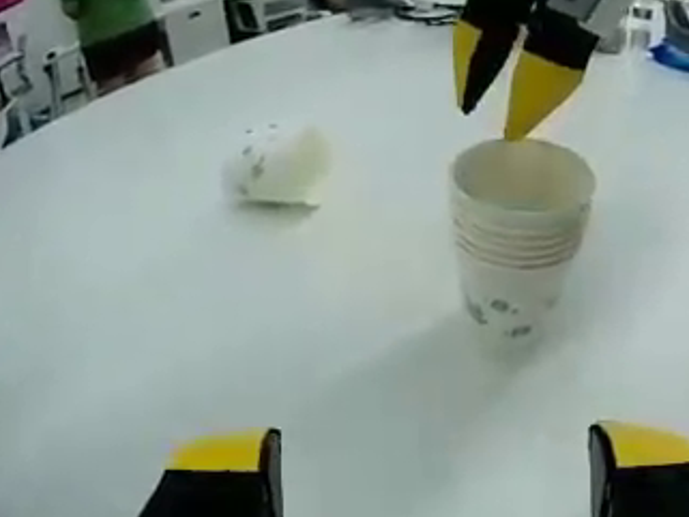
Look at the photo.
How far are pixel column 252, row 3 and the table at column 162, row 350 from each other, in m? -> 2.837
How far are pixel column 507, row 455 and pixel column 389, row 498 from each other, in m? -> 0.067
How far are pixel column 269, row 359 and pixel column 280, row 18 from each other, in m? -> 2.892
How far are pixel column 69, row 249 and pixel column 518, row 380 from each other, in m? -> 0.463
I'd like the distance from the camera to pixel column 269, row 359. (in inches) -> 11.7
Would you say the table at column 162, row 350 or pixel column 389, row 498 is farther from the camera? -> table at column 162, row 350
